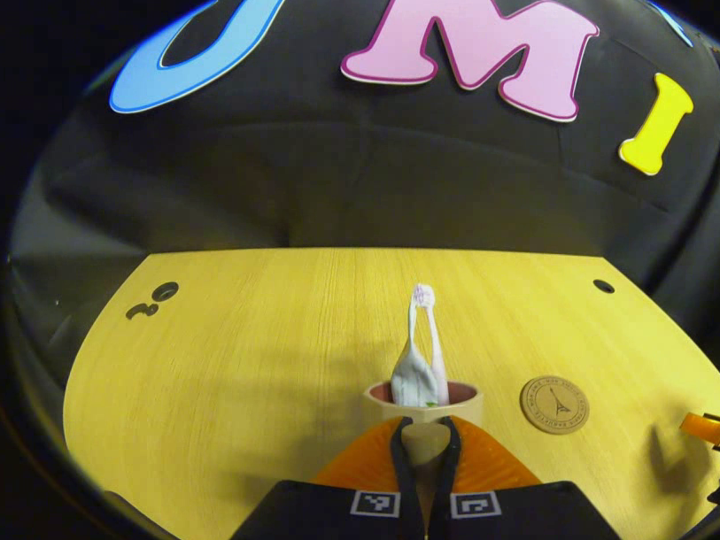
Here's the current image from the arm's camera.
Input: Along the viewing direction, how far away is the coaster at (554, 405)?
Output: 0.219 metres.
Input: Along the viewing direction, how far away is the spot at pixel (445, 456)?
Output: 0.088 metres.
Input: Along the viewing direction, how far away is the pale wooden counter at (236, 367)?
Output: 0.282 metres.
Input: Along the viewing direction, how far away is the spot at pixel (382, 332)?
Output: 0.337 metres.
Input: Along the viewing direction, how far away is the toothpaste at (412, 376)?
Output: 0.154 metres.
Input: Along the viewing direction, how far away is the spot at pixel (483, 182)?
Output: 0.398 metres.
